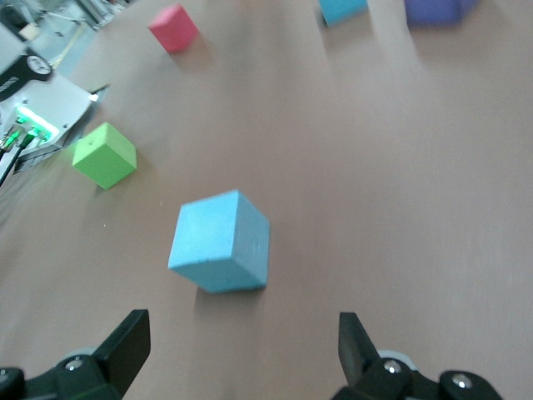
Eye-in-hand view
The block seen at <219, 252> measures 0.08 m across.
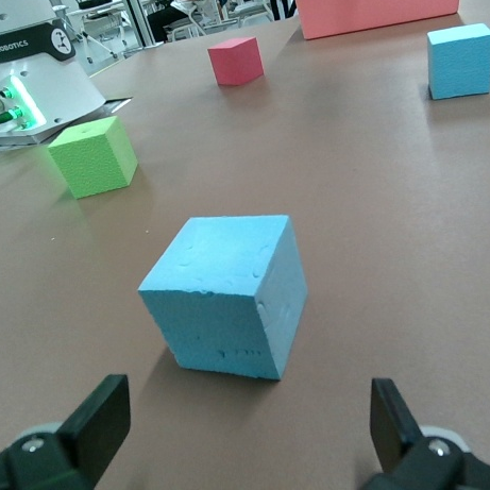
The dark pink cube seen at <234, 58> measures 0.08 m across.
